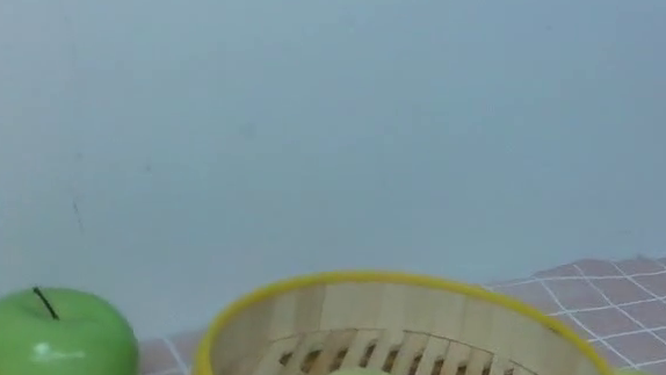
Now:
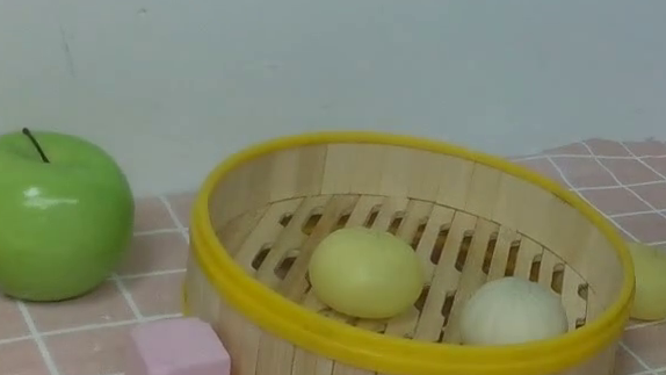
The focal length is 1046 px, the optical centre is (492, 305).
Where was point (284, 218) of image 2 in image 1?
[284, 357]
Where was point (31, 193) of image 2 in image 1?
[40, 349]
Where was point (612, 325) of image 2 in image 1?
out of view
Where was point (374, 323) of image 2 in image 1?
out of view
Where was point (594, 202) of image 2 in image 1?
[585, 324]
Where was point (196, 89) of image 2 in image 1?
[198, 235]
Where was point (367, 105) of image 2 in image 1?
[362, 240]
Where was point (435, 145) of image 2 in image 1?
[428, 279]
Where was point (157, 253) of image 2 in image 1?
out of view
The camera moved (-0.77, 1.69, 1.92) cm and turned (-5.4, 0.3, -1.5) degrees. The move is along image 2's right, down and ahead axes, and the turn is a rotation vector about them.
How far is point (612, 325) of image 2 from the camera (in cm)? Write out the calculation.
Same point in image 1: out of view, so can't triangulate
Estimated depth: about 47.9 cm
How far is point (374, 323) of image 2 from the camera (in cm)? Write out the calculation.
Same point in image 1: out of view, so can't triangulate
Estimated depth: about 49.8 cm
